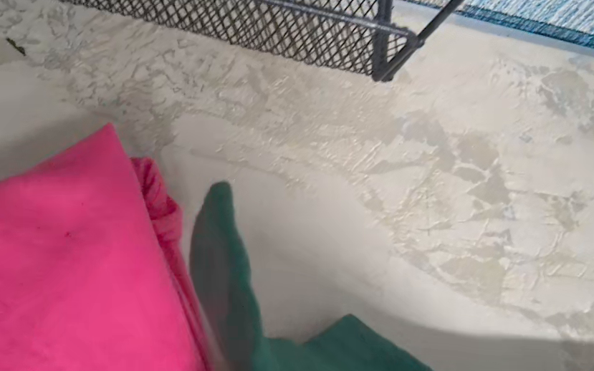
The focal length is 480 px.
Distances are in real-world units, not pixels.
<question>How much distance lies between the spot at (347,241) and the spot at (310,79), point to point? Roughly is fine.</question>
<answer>around 100 millimetres</answer>
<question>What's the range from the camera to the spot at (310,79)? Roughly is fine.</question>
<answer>around 313 millimetres</answer>
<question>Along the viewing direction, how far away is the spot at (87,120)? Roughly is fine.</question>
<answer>around 271 millimetres</answer>
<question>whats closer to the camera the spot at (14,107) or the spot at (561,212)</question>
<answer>the spot at (14,107)</answer>
